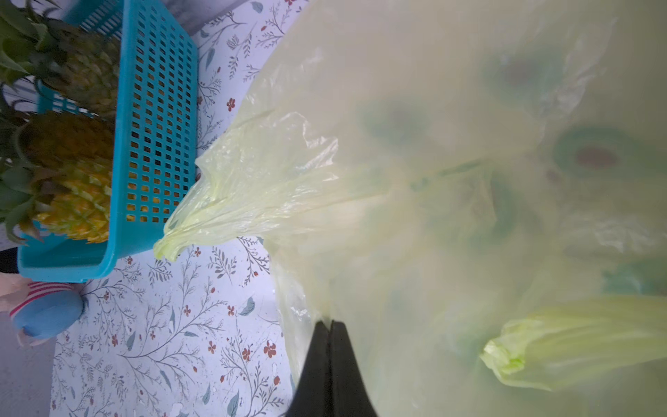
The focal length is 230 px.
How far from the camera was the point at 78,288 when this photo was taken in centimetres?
46.3

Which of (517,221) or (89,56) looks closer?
(517,221)

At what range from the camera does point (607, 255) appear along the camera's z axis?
0.472 feet

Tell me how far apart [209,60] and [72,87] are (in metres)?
0.163

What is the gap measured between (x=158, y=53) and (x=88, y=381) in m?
0.530

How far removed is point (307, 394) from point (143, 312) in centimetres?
42.9

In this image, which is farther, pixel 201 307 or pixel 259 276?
pixel 201 307

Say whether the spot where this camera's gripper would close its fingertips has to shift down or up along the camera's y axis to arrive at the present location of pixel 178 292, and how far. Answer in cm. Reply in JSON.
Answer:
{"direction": "down", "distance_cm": 6.7}

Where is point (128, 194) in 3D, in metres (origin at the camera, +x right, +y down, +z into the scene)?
(-0.203, -0.009, 0.233)

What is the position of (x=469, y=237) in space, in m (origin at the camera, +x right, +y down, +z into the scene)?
(0.108, 0.024, 0.181)

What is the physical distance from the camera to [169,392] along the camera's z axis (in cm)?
32.0

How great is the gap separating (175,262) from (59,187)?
14.9 centimetres

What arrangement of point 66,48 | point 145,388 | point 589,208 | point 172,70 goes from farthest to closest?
point 145,388
point 172,70
point 66,48
point 589,208

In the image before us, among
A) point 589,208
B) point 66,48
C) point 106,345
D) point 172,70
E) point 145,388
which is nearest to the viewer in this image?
point 589,208

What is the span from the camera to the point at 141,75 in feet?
0.854

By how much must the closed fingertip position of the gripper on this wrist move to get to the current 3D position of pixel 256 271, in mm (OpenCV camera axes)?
(-88, 23, 180)

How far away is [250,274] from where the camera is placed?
27.9 cm

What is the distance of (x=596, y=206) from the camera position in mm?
150

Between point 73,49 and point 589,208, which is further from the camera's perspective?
point 73,49

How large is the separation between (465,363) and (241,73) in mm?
385

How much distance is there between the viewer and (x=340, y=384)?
6.4 cm

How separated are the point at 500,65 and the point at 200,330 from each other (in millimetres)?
416

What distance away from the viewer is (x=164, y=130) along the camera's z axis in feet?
0.940

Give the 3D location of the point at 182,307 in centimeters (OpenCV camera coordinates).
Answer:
(-20.6, 13.4, 32.5)

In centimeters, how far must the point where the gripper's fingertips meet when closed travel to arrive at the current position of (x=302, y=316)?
16.2

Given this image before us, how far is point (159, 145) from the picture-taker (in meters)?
0.280

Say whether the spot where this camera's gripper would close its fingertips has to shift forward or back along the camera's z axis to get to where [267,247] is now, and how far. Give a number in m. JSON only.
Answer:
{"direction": "forward", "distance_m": 0.173}
